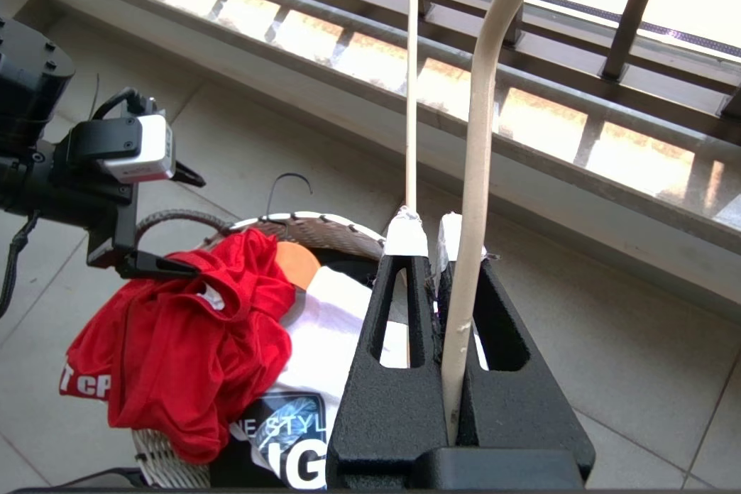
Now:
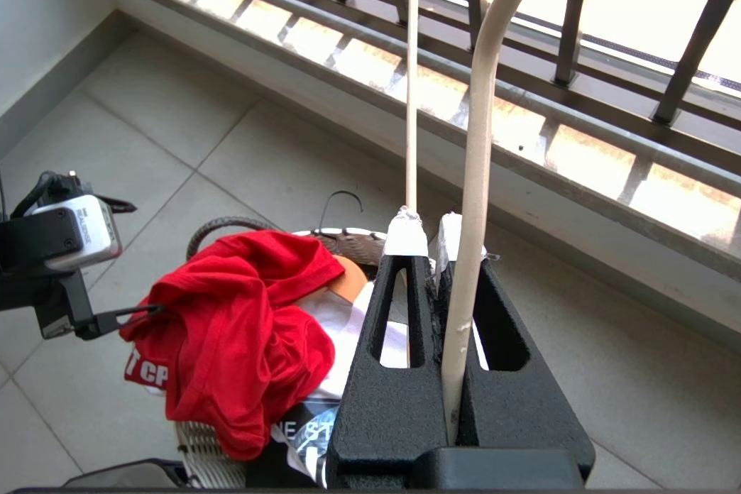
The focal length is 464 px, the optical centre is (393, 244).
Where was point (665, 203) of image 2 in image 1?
[619, 162]
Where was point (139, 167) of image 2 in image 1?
hidden
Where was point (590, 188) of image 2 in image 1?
[544, 152]
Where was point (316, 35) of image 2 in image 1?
[252, 8]
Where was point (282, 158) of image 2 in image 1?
[232, 143]
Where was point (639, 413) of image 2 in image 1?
[608, 372]
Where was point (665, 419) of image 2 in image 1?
[632, 375]
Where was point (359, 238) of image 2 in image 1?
[309, 222]
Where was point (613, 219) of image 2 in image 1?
[569, 182]
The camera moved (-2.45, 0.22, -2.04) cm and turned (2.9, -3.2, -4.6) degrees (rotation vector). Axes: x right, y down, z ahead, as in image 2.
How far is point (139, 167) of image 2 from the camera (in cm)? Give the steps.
In image 1: hidden, so can't triangulate
Estimated depth ≈ 116.6 cm
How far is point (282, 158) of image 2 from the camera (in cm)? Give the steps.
In image 1: (232, 143)
Lens distortion: small
Corrected for the turn = (232, 143) rotated by (-2.9, 3.2, 4.6) degrees = (269, 158)
Parallax in x = 269 - 282 = -13 px
Pixels from centre = 269 - 393 = -124 px
Depth = (focal length * move right - pixels from centre * move ahead) / parallax = (464 * (-2.45) - (-124) * (-2.04)) / (-13) = (-1136.8 - 252.96) / (-13) = -1389.76 / (-13) = 106.9 cm
